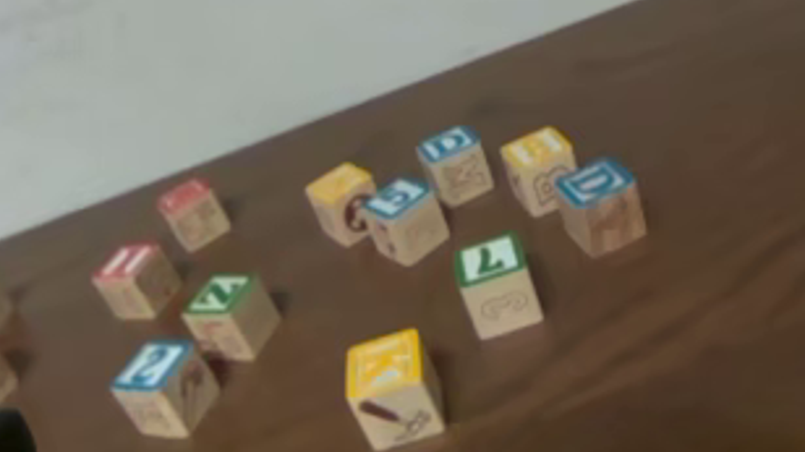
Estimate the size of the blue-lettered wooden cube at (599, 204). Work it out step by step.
Physical size ≈ 4.0 cm
Edges: (584, 169), (619, 247)
Size in the image = √((619 − 584)² + (247 − 169)²) = 85 px
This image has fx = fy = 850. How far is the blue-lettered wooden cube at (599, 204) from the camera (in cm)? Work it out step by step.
Depth = focal length × physical size ÷ size in the image = 850 × 4.0 ÷ 85 = 40.0 cm
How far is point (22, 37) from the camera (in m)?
0.56
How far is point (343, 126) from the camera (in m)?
0.61
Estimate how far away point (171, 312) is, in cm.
46.6
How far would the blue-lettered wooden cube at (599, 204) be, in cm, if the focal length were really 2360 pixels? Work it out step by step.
Depth = focal length × physical size ÷ size in the image = 2360 × 4.0 ÷ 85 = 111.1 cm
